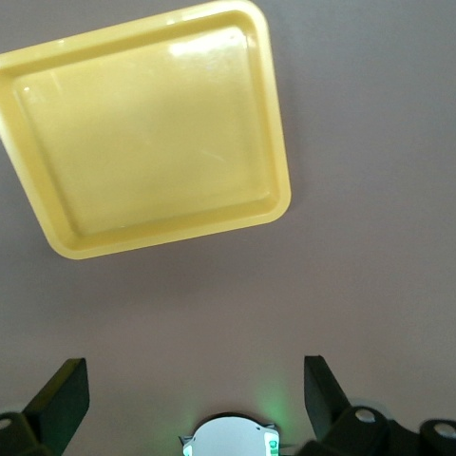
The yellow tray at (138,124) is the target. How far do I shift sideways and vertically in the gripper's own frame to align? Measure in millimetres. Left by 90 mm; up by 156 mm
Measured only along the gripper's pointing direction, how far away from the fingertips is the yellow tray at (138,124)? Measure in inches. 12.6 in
